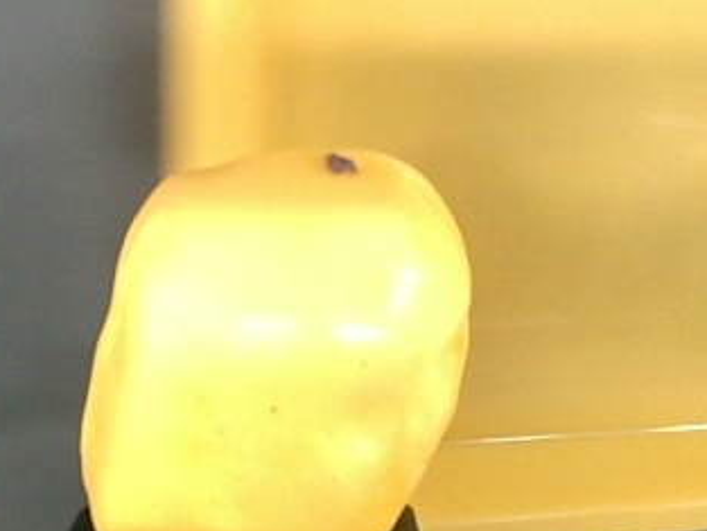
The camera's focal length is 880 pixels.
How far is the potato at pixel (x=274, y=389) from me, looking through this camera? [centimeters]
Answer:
12.0 cm
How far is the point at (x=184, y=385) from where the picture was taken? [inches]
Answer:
4.8 in
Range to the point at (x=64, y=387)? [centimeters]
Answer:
27.0 cm
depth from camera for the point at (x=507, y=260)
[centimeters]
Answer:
28.5 cm
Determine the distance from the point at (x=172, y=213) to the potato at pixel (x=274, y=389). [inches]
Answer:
1.1 in
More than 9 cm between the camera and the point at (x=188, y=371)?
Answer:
yes
